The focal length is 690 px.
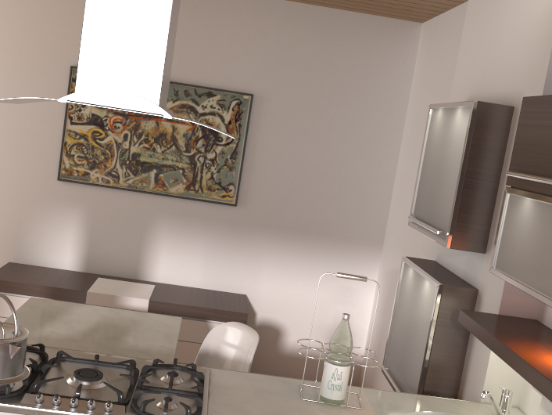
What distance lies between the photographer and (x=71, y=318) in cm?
337

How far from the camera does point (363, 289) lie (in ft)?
16.8

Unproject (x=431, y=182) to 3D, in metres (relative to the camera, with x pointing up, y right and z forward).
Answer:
(0.11, 0.70, 3.17)

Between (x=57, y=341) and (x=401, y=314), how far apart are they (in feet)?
5.23

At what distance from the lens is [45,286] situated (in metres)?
4.41

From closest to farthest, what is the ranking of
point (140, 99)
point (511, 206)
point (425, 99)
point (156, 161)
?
1. point (140, 99)
2. point (511, 206)
3. point (425, 99)
4. point (156, 161)

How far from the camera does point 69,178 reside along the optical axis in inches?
191

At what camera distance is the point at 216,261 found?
5.02m

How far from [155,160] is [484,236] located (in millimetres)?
2689

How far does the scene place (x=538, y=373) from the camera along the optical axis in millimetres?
1980

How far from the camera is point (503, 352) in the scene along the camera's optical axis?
2.21 m

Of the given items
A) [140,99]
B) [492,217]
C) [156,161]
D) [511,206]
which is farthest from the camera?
[156,161]

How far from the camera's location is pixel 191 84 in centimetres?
483

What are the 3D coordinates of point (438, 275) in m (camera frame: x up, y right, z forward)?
(-0.30, 0.71, 3.05)

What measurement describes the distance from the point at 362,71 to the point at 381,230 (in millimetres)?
1148

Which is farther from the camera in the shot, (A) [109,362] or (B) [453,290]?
(B) [453,290]

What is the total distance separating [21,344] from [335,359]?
40.5 inches

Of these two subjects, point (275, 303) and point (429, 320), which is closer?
point (429, 320)

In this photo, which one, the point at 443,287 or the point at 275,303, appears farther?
the point at 275,303

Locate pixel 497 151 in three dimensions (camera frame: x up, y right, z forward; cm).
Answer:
(22, 88, 280)

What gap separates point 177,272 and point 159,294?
1.23 feet

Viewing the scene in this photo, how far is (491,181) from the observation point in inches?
111

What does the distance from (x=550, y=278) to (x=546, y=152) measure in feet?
1.27
